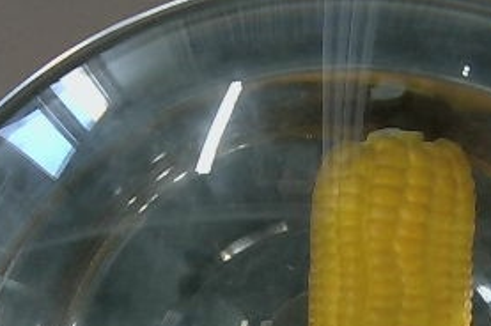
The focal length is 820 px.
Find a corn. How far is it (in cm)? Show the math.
Pixel: (392, 195)
Edges: (311, 267), (470, 273)
Apparent size = √((470 - 311)² + (273 - 267)²) = 159 px
Physical size ≈ 4.6 cm
Depth = focal length × physical size / apparent size = 820 × 4.6 / 159 = 23.7 cm
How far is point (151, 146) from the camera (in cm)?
22.4
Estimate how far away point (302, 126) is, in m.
0.23
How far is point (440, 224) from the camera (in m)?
0.23
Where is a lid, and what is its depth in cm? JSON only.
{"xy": [85, 302], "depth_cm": 24.4}
